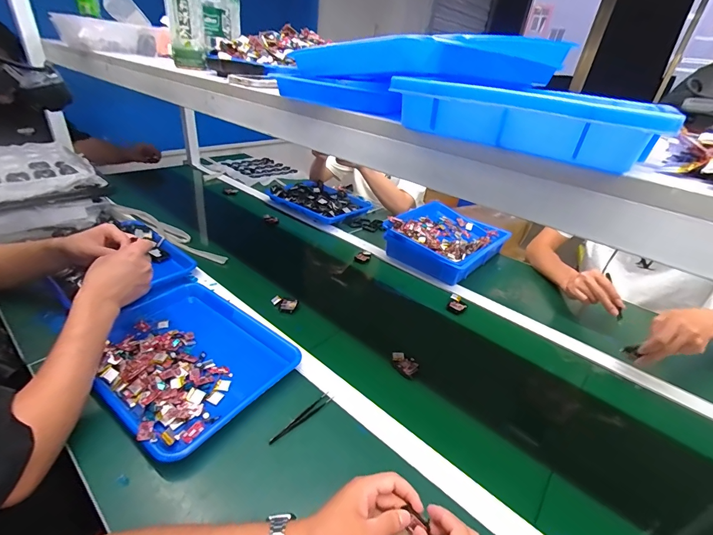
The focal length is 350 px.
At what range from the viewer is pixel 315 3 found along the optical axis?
1947 millimetres

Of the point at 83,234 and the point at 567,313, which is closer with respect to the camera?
the point at 83,234

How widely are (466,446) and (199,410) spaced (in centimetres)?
56.3

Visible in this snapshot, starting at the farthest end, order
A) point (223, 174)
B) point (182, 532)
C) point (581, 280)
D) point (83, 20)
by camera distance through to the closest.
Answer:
point (223, 174)
point (83, 20)
point (581, 280)
point (182, 532)

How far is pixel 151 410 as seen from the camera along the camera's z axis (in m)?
0.488

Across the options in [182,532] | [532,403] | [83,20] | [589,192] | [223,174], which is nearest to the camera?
[589,192]

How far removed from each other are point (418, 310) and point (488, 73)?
92.4 centimetres

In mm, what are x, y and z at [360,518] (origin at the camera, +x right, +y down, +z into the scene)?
(4, 254, 351)

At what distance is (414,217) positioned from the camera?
1.032 metres

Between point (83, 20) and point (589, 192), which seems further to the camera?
point (83, 20)

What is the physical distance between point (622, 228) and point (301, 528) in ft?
1.339

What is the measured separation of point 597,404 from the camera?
95.0 cm

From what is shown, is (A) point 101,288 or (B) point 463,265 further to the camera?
(B) point 463,265

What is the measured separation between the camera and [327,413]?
53.5 centimetres

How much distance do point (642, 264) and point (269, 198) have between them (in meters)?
1.105

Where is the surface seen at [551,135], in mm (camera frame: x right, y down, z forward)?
(150, -102, 267)

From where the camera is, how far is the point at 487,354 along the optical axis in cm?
118.0

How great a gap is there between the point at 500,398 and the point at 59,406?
45.36 inches

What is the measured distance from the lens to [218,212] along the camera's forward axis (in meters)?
1.447

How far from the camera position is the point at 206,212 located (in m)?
1.485

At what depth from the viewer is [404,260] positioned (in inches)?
37.02

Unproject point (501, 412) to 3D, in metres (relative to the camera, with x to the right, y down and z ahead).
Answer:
(0.484, 0.482, 1.160)

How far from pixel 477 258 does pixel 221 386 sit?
0.668 metres
